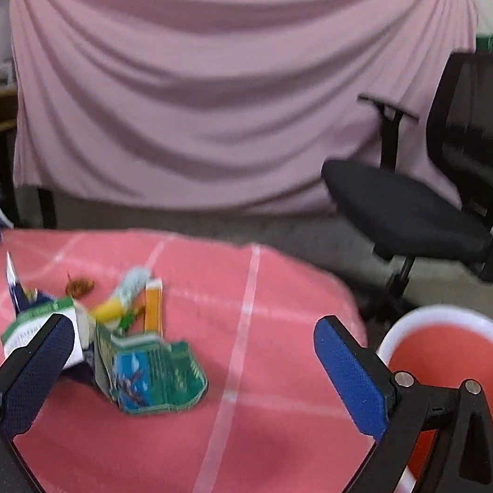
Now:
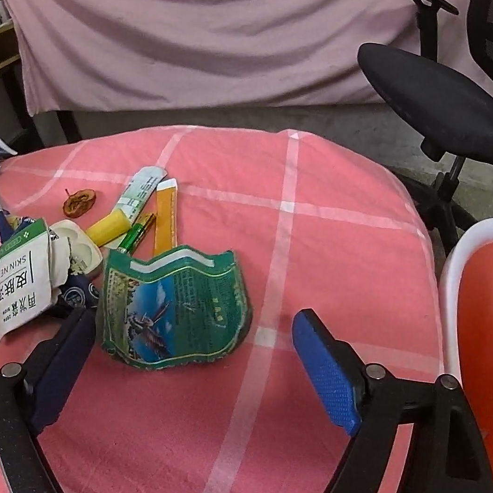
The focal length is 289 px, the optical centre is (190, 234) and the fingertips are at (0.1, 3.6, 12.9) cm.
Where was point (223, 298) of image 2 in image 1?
[183, 372]
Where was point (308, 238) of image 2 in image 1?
[262, 331]
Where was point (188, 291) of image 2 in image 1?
[160, 363]
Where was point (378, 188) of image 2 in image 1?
[322, 293]
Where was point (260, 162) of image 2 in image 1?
[228, 272]
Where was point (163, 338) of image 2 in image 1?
[140, 393]
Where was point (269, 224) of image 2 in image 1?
[232, 320]
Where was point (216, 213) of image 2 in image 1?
[191, 310]
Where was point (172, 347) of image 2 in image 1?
[149, 399]
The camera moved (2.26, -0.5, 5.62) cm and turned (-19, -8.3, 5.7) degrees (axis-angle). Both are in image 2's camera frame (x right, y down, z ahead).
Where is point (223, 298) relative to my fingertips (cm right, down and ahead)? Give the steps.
Match in image 1: (183, 372)
Lens distortion: too large to triangulate
Depth by eye ≈ 13.0 cm
Right of the camera = (x − centre x) × depth ÷ focal length = (223 − 190) × 13.0 ÷ 289 = 1.5 cm
Down from the camera = (y − centre y) × depth ÷ focal length = (298 − 234) × 13.0 ÷ 289 = 2.9 cm
From the fingertips = (right, down, depth) − fingertips = (1.5, 2.9, 13.0) − (0.1, 3.6, 12.9) = (1.4, -0.7, 0.1) cm
Would closing now pinch that exact spot? yes
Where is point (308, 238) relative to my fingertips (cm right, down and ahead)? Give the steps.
Match in image 1: (262, 331)
Lens distortion: too large to triangulate
Depth by eye ≈ 16.4 cm
Right of the camera ≈ 7.1 cm
Down from the camera ≈ 0.3 cm
From the fingertips = (right, down, depth) − fingertips = (7.1, 0.3, 16.4) − (0.1, 3.6, 12.9) = (7.0, -3.3, 3.5) cm
Would closing now pinch that exact spot? no
